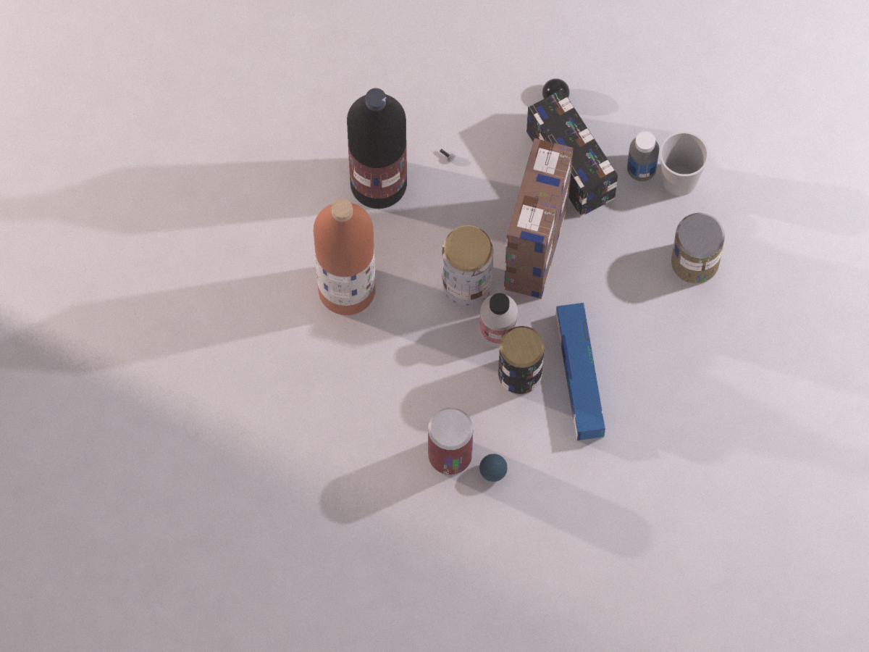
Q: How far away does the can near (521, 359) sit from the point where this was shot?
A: 16.8 feet.
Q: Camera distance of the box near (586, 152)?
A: 17.3 feet.
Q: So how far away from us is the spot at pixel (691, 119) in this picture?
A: 17.7 feet.
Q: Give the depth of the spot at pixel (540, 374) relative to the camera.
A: 17.0 feet.
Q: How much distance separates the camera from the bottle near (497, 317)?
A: 16.9 feet.
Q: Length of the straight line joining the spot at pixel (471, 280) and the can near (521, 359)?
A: 0.5 feet.
